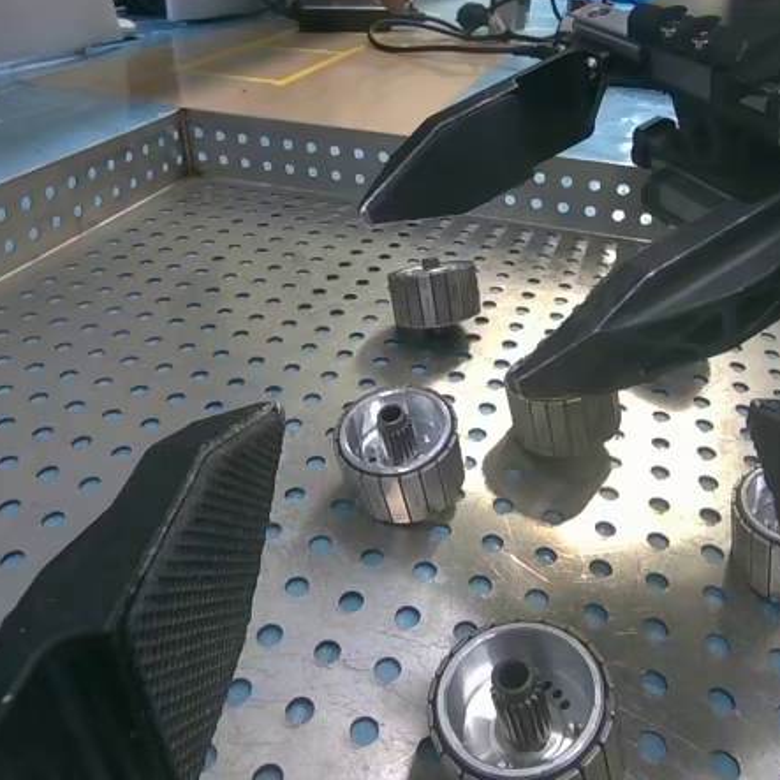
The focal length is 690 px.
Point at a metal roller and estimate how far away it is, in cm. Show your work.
Location: (395, 437)
Edge pixels: (387, 388), (410, 521)
Apparent size = sqrt((410 - 387)**2 + (521 - 388)**2) = 135 px
Physical size ~ 3.9 cm
Depth = focal length * physical size / apparent size = 690 * 3.9 / 135 = 19.9 cm
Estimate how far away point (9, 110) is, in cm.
52.4
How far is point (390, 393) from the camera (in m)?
0.20
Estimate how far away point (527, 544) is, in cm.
18.9
